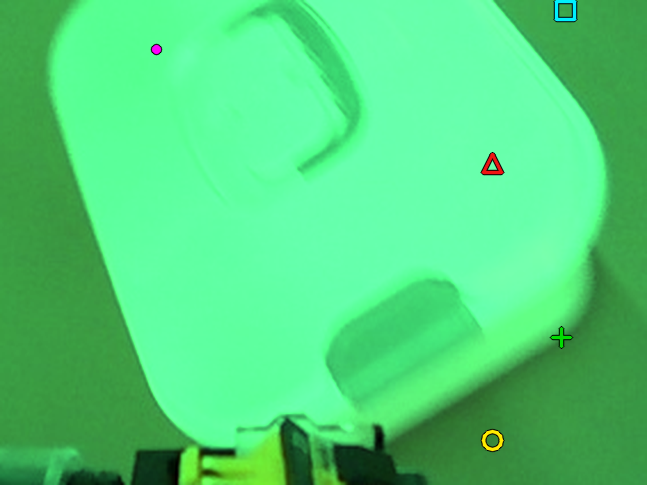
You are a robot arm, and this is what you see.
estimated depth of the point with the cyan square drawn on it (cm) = 58.7
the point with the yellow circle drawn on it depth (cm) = 50.3
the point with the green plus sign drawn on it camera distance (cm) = 50.9
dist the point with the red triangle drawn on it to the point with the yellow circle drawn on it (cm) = 18.3
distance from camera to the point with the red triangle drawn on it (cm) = 39.1
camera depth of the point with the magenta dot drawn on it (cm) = 50.3
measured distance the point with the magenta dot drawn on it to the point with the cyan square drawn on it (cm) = 27.3
